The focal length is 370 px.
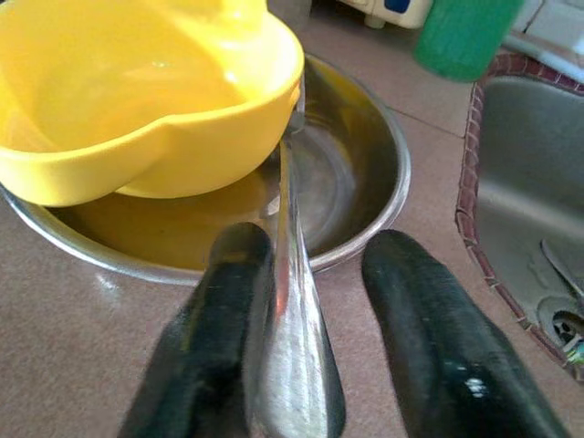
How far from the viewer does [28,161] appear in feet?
0.29

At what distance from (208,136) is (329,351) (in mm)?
72

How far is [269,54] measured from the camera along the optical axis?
162 mm

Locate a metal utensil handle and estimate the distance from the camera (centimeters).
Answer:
(293, 366), 8.0 centimeters

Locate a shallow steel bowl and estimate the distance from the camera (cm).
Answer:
[379,197], 16.1 cm

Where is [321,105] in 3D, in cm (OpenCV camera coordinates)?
(1.6, -6.3, 20.0)

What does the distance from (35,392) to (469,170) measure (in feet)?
0.77

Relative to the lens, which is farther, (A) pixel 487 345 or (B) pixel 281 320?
(B) pixel 281 320

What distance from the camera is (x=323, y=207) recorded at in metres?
0.18

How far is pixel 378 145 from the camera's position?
17.9 centimetres

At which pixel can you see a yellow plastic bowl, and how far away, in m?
[137, 99], 0.170 m

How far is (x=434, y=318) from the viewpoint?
6.4 centimetres

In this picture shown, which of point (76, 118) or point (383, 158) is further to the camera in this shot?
point (383, 158)

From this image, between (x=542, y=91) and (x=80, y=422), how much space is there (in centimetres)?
44.3

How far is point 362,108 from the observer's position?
0.622 ft

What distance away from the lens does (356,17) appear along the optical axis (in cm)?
33.3

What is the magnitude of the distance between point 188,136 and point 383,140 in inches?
4.03

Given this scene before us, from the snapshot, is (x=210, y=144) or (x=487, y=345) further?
(x=210, y=144)

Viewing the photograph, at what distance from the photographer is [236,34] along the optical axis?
174 mm

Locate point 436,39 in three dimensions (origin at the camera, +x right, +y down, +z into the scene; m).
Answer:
(0.112, -0.141, 0.282)
